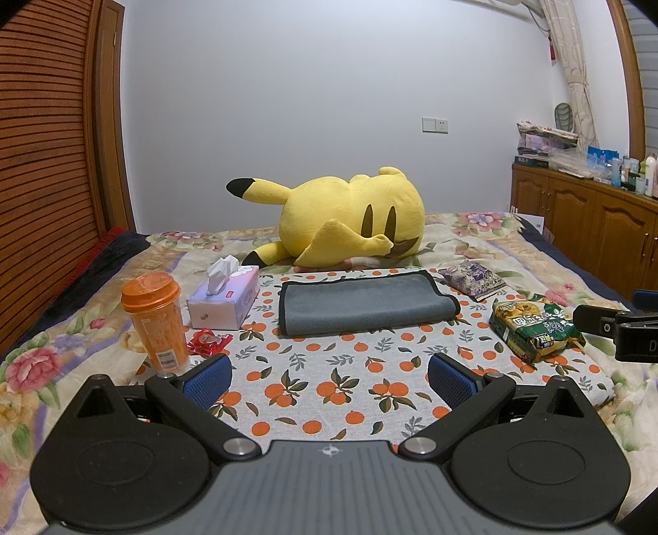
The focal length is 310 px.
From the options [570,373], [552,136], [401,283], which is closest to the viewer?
[570,373]

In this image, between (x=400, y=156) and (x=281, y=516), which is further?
(x=400, y=156)

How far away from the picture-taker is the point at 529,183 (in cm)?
156.4

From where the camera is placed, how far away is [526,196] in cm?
163.1

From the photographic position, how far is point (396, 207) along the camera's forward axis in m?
0.736

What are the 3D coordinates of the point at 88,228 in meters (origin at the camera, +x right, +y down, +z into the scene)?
(-0.746, -0.174, 0.708)

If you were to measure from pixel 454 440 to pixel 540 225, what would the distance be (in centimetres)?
192.2

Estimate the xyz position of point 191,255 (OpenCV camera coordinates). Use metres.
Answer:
(-0.425, -0.088, 0.855)

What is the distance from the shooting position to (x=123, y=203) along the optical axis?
1.562 metres

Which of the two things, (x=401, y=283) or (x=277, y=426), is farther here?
(x=401, y=283)

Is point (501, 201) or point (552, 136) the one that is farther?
point (501, 201)

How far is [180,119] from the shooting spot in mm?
1492

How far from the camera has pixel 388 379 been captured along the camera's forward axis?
37.4 centimetres

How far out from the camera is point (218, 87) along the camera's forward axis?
4.709ft

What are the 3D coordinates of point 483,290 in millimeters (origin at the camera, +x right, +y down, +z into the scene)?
(303, 11, 562)

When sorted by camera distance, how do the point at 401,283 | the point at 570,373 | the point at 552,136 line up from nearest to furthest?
the point at 570,373
the point at 401,283
the point at 552,136

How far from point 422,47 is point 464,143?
68.1 cm

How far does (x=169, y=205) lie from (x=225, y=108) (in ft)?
2.320

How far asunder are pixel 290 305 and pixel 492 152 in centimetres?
184.5

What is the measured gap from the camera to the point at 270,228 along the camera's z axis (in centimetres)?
111.2

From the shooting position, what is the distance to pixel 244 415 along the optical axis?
322mm

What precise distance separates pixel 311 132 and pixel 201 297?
1.449m

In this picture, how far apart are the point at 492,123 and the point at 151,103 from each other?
7.176 feet
